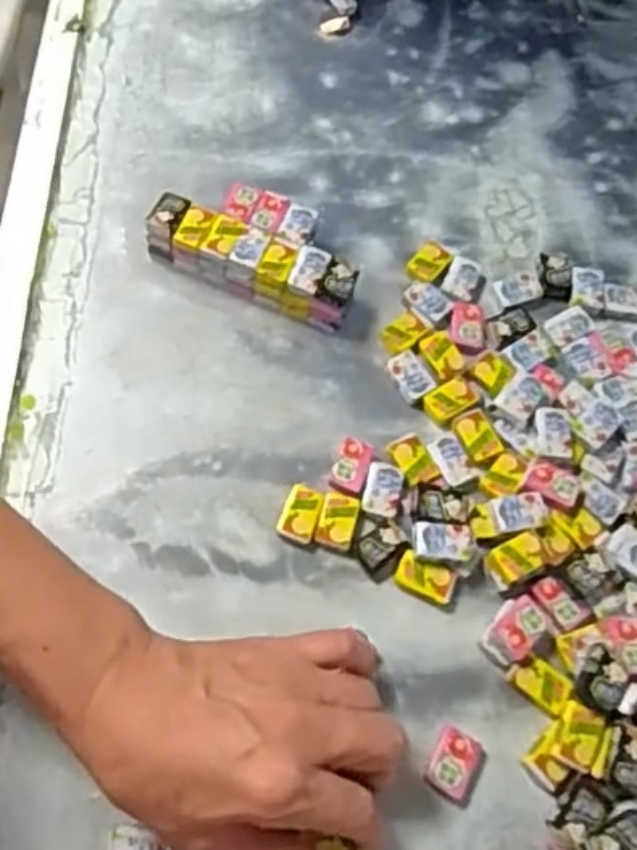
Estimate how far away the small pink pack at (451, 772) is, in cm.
39.8
